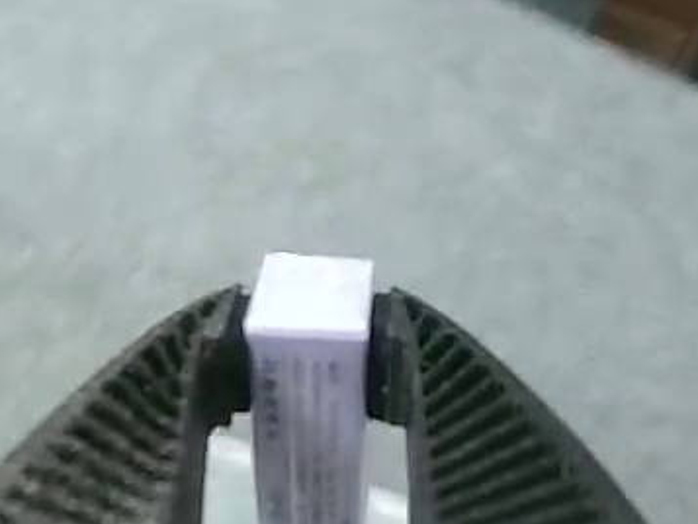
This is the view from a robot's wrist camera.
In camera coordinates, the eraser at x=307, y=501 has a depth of 0.14 meters.
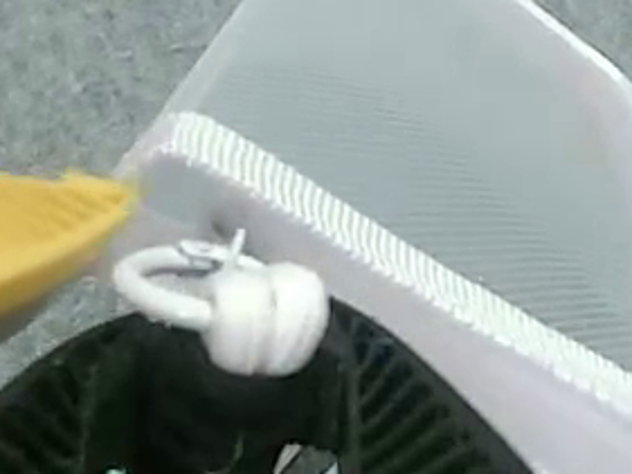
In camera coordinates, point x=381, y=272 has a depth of 0.15 meters.
